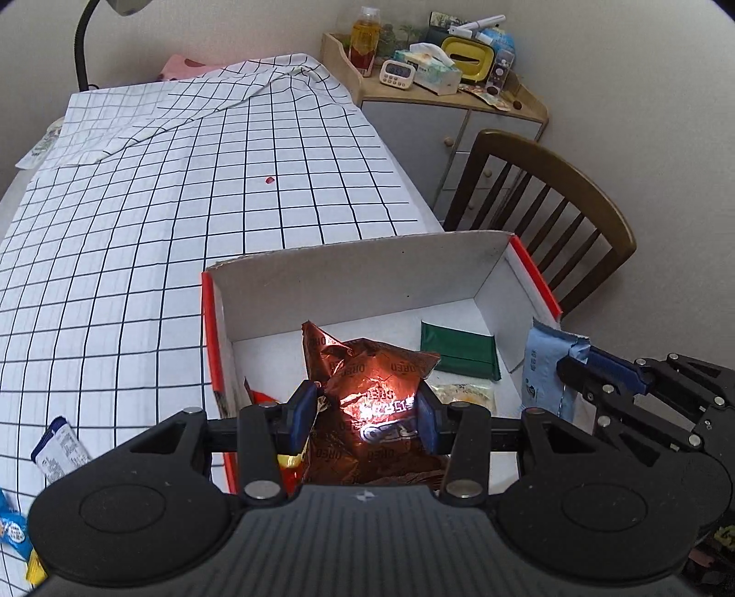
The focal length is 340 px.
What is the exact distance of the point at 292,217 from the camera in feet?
1.38

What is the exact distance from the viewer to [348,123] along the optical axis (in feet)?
1.93

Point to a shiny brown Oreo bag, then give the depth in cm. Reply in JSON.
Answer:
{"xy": [372, 372], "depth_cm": 14.4}

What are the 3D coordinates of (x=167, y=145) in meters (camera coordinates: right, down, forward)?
(-0.346, -0.281, 0.483)

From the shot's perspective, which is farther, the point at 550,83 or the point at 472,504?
the point at 550,83

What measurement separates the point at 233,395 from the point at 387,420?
0.13 meters

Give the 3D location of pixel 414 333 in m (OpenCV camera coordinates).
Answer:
(0.051, 0.028, 0.353)

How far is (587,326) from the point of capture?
0.87 m

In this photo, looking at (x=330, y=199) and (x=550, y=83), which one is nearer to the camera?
(x=330, y=199)

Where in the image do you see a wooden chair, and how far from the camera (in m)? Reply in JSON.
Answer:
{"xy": [551, 216], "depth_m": 0.732}

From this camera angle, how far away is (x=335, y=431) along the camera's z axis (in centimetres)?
13.3

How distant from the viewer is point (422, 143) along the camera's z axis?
780 mm

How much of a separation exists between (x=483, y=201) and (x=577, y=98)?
1.441 ft

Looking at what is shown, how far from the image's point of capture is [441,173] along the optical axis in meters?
0.89

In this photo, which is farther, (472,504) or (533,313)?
(533,313)

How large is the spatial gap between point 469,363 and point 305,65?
726 mm

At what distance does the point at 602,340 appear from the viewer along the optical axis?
2.691 feet

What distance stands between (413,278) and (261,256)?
14.6 cm

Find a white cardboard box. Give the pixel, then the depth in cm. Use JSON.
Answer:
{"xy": [368, 271], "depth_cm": 29.4}

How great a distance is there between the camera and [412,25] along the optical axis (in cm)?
72.8

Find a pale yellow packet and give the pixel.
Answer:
[464,395]

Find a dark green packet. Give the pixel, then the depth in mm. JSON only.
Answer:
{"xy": [460, 352], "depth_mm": 334}

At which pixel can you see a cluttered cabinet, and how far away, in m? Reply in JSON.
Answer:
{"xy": [413, 126], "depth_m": 0.732}
